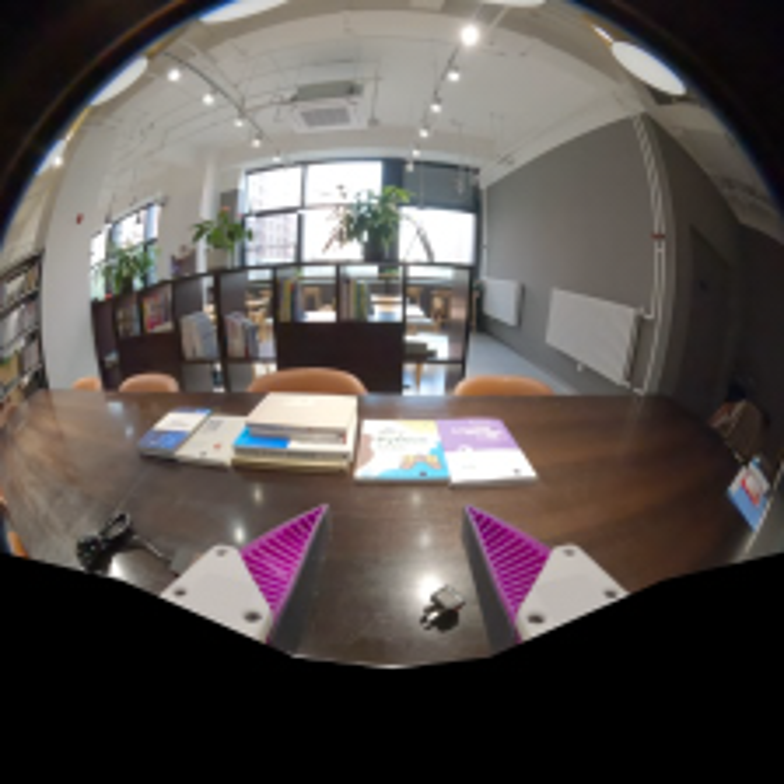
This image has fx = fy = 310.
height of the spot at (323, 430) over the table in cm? 8.2
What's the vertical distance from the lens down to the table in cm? 41.3
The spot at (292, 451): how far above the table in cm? 4.7
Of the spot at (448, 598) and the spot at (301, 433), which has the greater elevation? spot at (301, 433)
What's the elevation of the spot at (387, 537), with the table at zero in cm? 0.0
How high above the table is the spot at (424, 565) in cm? 0.0
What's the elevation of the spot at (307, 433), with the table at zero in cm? 7.2
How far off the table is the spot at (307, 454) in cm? 4.0
